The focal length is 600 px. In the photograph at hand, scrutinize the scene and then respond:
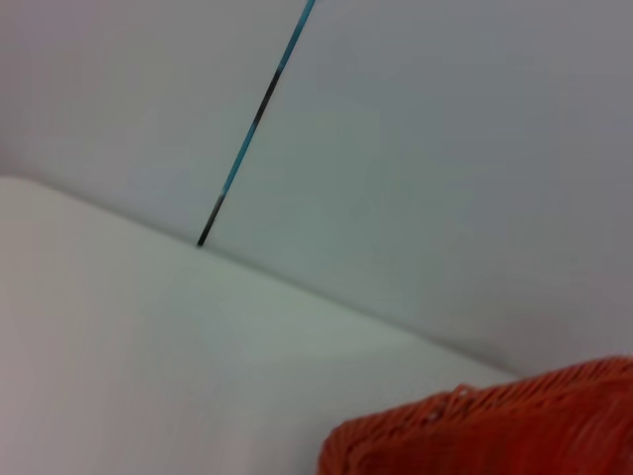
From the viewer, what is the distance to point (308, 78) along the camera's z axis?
1.290 feet

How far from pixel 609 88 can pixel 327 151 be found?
0.621 feet

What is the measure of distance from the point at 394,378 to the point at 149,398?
0.179 m

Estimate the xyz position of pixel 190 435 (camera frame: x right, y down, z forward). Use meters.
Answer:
(-0.060, 0.098, 0.304)

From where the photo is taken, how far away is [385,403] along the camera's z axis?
394 mm

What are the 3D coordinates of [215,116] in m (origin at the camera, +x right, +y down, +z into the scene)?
(-0.063, -0.083, 0.404)

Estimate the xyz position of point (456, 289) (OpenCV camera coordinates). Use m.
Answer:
(0.116, 0.039, 0.476)

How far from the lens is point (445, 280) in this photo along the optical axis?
47.2 centimetres

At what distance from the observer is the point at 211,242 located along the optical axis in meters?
0.446

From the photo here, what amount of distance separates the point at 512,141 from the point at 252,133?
17.8cm

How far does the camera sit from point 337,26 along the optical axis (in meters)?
0.378

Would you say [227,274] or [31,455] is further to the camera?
[227,274]

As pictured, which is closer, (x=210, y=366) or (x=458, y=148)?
(x=210, y=366)

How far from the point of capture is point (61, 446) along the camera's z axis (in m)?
0.268

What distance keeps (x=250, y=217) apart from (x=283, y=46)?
124mm

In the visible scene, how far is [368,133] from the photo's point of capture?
41.2cm

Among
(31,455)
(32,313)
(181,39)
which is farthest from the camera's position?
(181,39)

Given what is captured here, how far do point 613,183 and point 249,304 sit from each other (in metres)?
0.272

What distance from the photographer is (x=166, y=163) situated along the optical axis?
0.420 meters

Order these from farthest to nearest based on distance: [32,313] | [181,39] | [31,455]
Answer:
[181,39] > [32,313] > [31,455]

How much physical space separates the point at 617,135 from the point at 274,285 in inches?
10.21

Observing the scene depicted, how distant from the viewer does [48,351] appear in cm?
30.2

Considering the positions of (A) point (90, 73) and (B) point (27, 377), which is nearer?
(B) point (27, 377)
